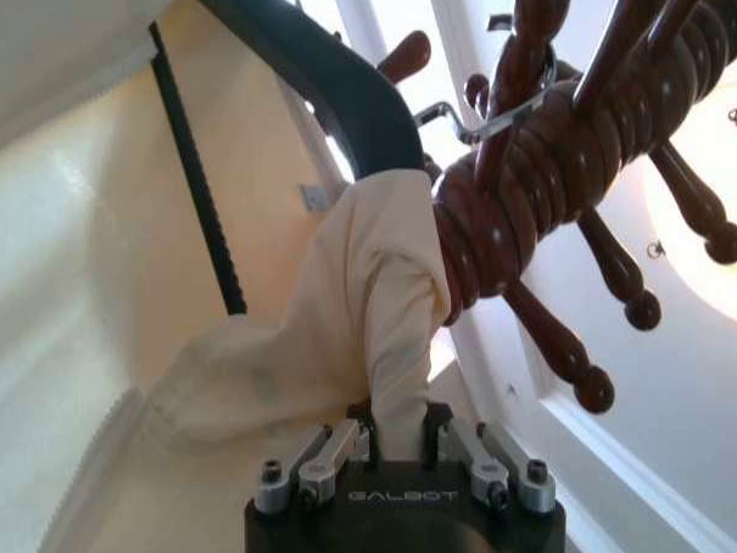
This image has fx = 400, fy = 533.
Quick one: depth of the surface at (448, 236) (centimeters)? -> 30.9 cm
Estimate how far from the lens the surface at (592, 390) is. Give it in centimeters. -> 31.4 cm
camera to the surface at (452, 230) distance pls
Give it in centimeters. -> 31.0 cm
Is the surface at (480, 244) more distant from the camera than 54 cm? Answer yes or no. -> no
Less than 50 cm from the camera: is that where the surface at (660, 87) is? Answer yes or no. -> yes
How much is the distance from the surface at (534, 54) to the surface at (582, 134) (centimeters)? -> 11.1 cm
